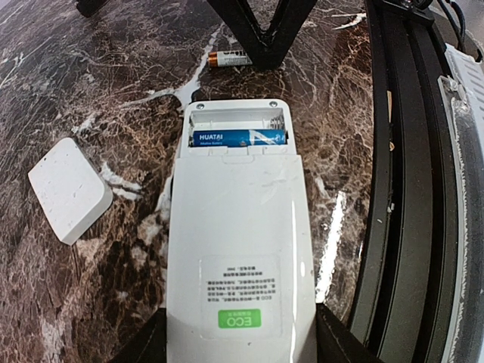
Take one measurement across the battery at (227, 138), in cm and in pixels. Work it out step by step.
True span ≈ 4.2 cm
Edges: (192, 138), (285, 138)
Span in the image = 285 − 192 = 93 px
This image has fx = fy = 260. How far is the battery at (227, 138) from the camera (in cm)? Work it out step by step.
Depth = focal length × true span ÷ span in the image = 260 × 4.2 ÷ 93 = 11.7 cm
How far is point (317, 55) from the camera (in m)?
0.16
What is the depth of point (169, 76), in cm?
15.4
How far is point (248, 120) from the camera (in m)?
0.12
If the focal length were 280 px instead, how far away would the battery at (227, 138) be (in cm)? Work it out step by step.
Depth = focal length × true span ÷ span in the image = 280 × 4.2 ÷ 93 = 12.6 cm
